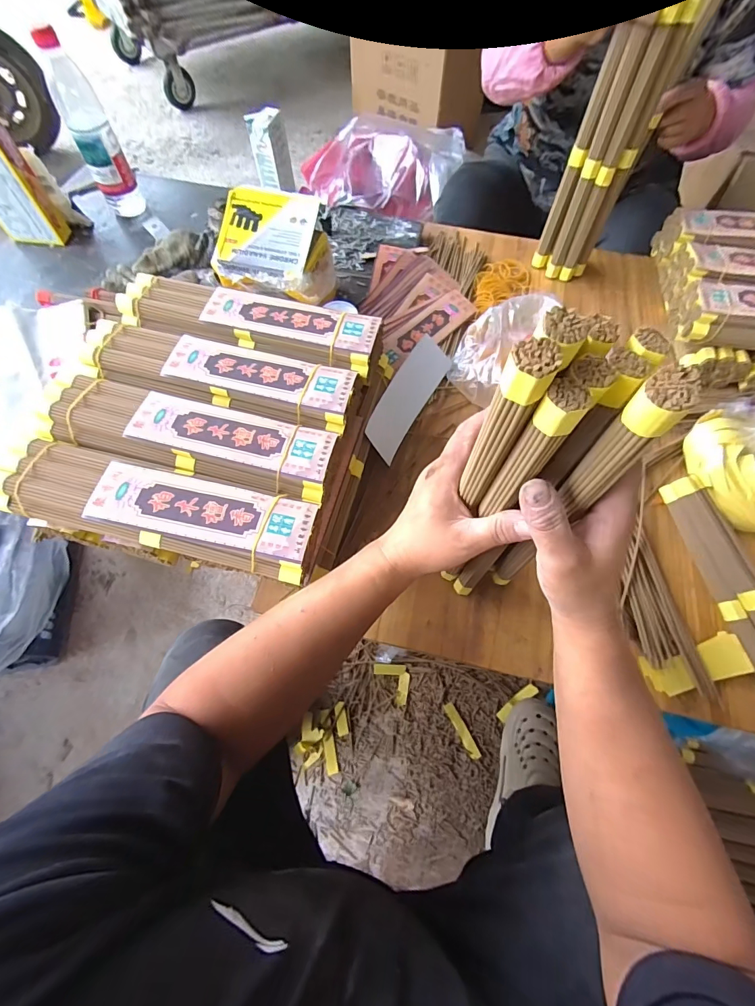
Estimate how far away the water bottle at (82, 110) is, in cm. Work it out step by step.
Edge pixels: (39, 25), (135, 218)
True span ≈ 35.5 cm
Span in the image = √((135 - 39)² + (218 - 25)²) = 216 px
Focal length ≈ 400 px
Depth = focal length · true span / span in the image = 400 · 35.5 / 216 = 65.7 cm
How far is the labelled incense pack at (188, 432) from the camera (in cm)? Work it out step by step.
Edge pixels: (49, 403), (327, 470)
True span ≈ 31.2 cm
Span in the image = √((327 - 49)² + (470 - 403)²) = 286 px
Depth = focal length · true span / span in the image = 400 · 31.2 / 286 = 43.6 cm
